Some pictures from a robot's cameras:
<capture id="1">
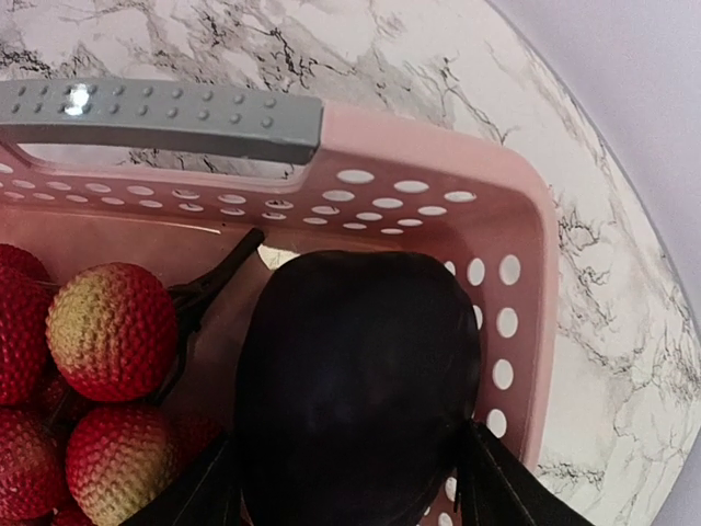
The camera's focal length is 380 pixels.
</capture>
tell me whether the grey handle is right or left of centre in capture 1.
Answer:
Left
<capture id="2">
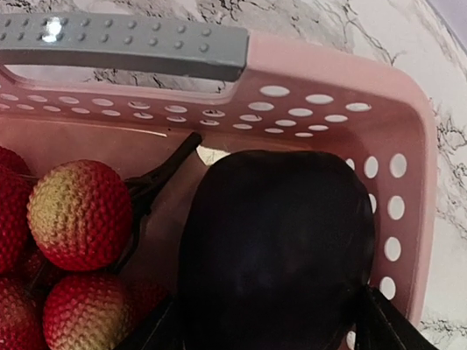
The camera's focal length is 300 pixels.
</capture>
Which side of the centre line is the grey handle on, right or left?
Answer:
Left
